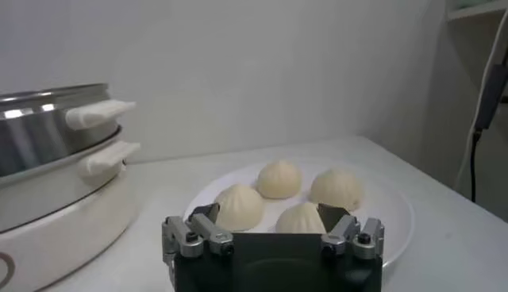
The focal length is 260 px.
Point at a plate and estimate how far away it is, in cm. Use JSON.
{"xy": [396, 214], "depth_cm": 35.7}
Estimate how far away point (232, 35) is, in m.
0.624
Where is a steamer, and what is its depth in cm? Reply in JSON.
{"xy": [55, 159], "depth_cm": 29.5}
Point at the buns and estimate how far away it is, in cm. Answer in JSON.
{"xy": [279, 178], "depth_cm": 43.1}
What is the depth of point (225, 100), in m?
0.672
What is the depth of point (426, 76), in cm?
74.2
